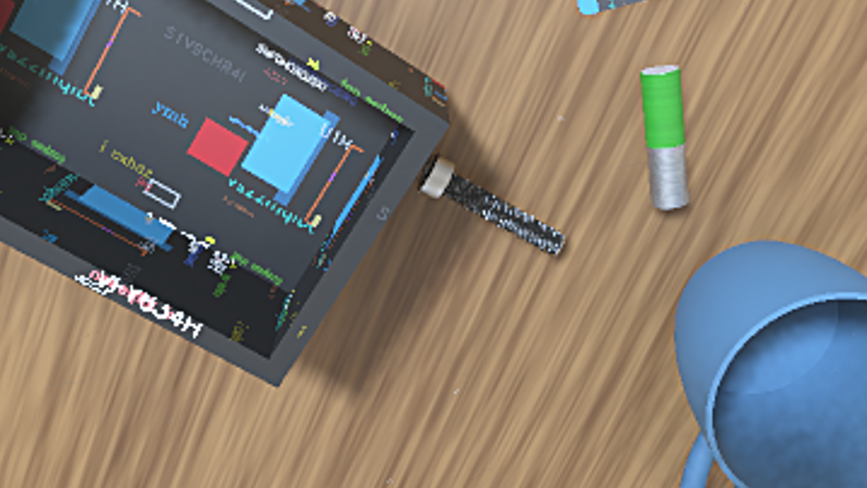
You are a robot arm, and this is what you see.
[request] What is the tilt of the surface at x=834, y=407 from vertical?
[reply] 7°.
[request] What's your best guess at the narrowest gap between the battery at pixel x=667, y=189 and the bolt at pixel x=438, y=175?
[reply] 3.4 cm.
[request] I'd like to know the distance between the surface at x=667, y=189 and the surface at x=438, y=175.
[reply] 8.4 cm.
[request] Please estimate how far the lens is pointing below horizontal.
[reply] 71°.
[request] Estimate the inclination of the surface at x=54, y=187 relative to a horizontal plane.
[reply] 90°.
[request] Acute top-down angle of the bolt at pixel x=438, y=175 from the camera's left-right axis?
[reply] 30°.
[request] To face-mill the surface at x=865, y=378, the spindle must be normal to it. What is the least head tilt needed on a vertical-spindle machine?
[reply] 83°.
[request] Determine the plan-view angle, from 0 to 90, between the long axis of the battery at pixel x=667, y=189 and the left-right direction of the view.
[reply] 81°.
